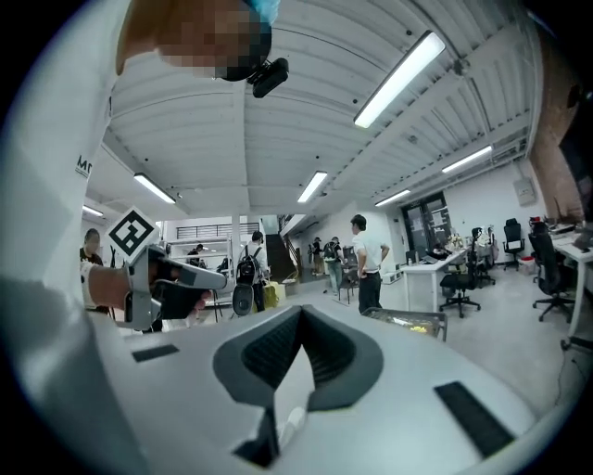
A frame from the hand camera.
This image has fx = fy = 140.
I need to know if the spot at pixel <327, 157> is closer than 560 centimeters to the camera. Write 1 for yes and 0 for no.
1
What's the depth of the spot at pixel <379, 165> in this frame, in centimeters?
around 265.1 centimeters
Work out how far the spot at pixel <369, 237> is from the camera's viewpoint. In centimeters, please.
around 153.5 centimeters
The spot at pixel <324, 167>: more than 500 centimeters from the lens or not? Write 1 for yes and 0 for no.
0
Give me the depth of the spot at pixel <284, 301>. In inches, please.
around 136.1 inches
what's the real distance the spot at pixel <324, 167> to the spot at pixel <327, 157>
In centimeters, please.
around 32.4 centimeters
